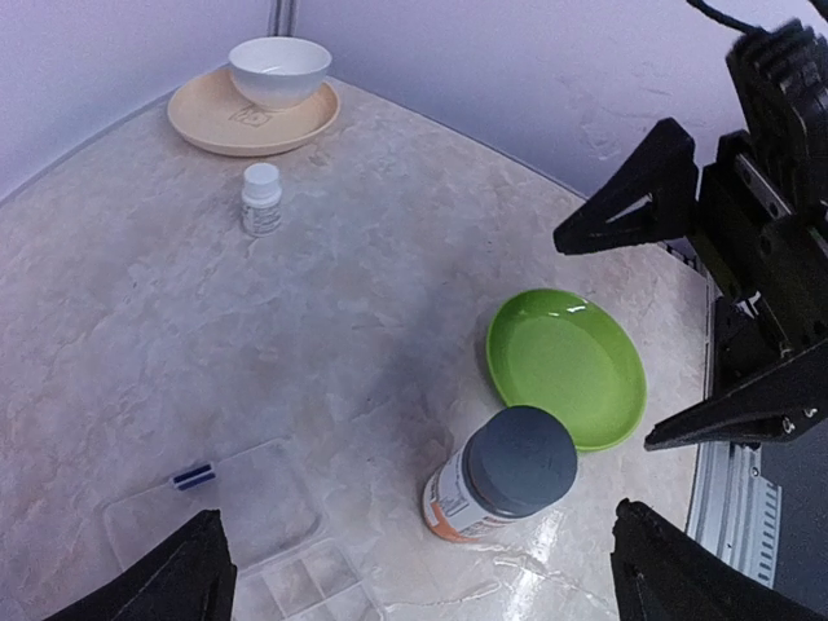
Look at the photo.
- How far is the small white bottle beyond where the jaws currently end, along the gripper axis, in mm? Use a full sentence.
- The small white bottle lies ahead of the gripper tips, along the gripper axis, by 287 mm.
- So is the small white bottle left of the fingers, or right of them? Use a full sentence.
- Relative to my fingers, the small white bottle is on my left.
- Give the straight-line distance between the cap at (522, 458) and the tool tip. Measure in mm. Use a full sentence.
- The cap at (522, 458) lies roughly 117 mm from the fingertips.
